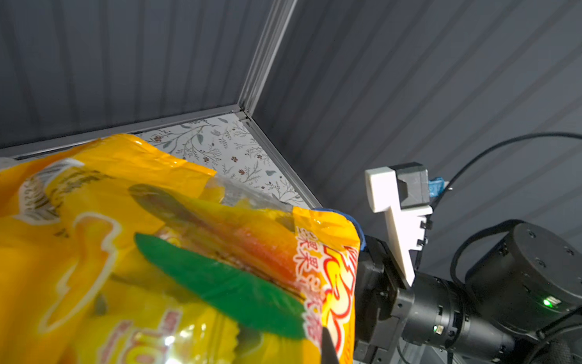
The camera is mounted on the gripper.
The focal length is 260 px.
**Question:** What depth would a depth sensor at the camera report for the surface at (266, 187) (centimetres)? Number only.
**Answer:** 69.3

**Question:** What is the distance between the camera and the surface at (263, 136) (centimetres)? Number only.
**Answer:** 85.1

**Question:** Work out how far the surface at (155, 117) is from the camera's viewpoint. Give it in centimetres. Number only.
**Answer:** 69.0

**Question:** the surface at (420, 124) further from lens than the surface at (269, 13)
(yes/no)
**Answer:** no

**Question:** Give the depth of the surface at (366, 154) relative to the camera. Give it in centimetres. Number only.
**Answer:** 64.0

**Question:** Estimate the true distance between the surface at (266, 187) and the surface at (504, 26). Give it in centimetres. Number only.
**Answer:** 55.6

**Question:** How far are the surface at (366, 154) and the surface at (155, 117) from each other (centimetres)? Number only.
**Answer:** 53.0

